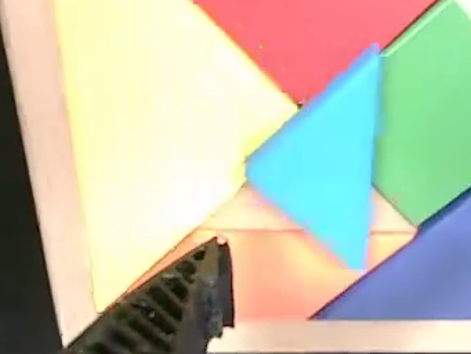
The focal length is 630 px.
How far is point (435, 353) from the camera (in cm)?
16.7
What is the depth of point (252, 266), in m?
0.146
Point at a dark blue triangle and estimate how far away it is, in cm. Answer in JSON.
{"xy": [455, 262], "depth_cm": 14.7}
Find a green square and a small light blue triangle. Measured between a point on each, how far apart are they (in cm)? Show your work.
Green square: pixel (457, 114), depth ≈ 12.8 cm
Small light blue triangle: pixel (323, 161), depth ≈ 12.4 cm
Difference across the image ≈ 2.9 cm
Depth difference = 12.8 − 12.4 = 0.4 cm
Distance = √(difference across the image² + depth difference²) = √(2.9² + 0.4²) = 2.9 cm
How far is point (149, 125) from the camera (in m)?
0.130
